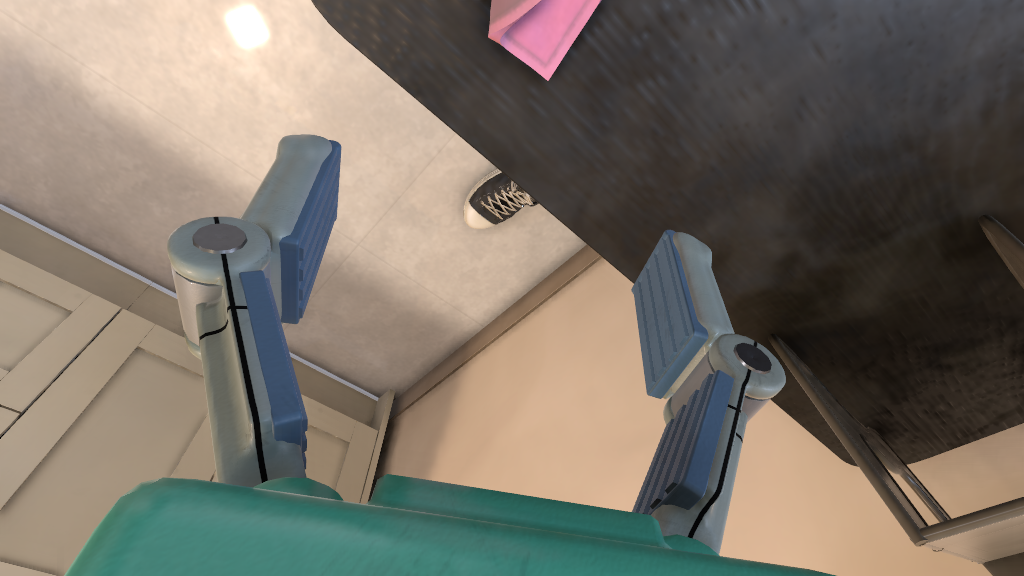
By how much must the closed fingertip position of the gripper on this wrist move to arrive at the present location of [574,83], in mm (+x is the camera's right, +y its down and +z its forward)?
(33, -84, 105)

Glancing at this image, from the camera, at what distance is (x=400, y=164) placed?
103.2 cm

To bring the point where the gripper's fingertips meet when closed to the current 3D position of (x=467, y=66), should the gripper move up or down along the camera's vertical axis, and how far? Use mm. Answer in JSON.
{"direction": "up", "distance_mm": 90}

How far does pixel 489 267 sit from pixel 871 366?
0.911m

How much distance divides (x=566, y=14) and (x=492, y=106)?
0.173 ft

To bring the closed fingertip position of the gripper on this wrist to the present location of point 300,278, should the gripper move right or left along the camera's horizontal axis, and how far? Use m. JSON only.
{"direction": "left", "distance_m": 0.038}

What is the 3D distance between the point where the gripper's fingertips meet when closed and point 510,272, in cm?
108.3

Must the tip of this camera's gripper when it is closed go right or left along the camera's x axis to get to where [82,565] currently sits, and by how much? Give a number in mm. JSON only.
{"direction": "left", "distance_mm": 27}

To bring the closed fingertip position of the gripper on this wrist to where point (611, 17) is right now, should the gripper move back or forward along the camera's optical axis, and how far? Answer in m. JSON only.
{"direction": "forward", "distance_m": 0.087}

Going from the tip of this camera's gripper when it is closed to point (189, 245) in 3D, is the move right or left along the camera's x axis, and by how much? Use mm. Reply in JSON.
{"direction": "left", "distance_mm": 49}

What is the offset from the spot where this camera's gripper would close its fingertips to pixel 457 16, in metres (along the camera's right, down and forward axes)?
(-0.021, -0.106, 0.087)

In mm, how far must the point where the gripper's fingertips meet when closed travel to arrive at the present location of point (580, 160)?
145

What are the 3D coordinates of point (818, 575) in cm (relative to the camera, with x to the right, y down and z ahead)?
(3.1, 3.0, 5.0)

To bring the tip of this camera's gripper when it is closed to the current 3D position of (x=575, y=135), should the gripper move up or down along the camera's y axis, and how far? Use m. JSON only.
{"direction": "up", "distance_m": 0.064}

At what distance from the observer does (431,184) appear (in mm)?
1060

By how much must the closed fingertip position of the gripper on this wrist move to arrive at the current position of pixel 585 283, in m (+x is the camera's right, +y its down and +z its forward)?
(0.165, 0.003, 0.954)

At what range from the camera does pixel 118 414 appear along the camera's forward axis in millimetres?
982

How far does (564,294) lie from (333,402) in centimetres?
76.5

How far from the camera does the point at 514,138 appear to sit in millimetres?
248

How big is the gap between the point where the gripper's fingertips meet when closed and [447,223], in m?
1.015
